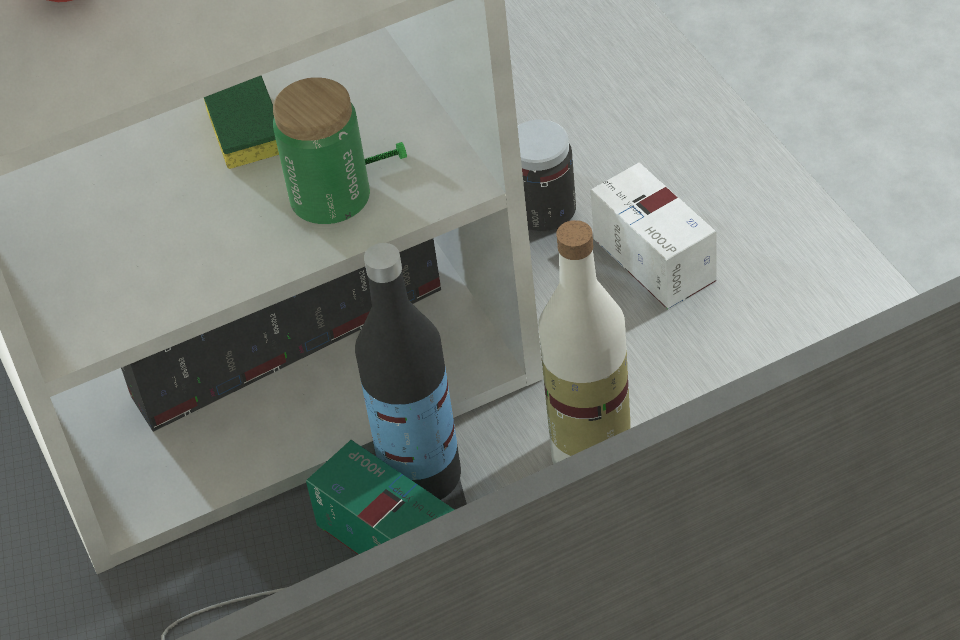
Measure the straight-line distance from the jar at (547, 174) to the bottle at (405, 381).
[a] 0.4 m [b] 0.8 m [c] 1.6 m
[a]
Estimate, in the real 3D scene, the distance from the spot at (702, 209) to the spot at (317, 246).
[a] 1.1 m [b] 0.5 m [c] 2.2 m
[b]
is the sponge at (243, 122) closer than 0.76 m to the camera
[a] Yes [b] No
[b]
